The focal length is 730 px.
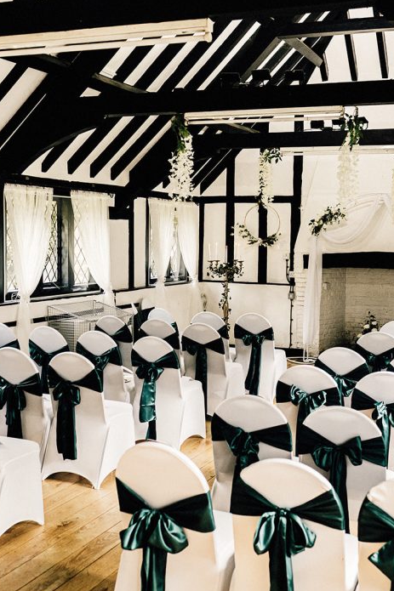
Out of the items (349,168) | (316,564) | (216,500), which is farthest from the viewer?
(349,168)

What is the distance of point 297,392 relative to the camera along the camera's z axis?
5257 millimetres

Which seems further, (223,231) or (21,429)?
(223,231)

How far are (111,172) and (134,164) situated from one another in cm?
59

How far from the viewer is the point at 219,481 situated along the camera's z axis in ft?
14.7

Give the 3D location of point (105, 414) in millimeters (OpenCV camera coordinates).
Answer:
(-739, 959, 5912)

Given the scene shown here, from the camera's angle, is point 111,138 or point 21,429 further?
point 111,138

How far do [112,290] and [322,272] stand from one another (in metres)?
3.82

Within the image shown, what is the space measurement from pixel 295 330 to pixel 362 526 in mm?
10762

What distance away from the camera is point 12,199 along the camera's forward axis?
974 centimetres

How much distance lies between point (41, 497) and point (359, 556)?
278 centimetres

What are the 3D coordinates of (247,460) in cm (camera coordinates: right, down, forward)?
(29, 95, 419)

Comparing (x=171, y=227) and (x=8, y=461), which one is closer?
(x=8, y=461)

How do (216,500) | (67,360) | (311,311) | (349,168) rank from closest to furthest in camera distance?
1. (216,500)
2. (67,360)
3. (349,168)
4. (311,311)

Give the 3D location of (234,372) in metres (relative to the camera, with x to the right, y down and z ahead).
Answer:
(0.42, 0.85, 8.17)

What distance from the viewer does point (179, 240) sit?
1383 centimetres

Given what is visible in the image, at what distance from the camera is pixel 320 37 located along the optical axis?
11.8 meters

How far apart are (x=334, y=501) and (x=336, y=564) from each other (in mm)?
312

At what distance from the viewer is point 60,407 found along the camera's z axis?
5.78 meters

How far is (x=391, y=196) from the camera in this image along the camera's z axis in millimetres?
12593

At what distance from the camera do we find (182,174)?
9.29m

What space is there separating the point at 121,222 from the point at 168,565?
30.9ft

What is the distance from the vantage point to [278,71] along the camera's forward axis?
481 inches
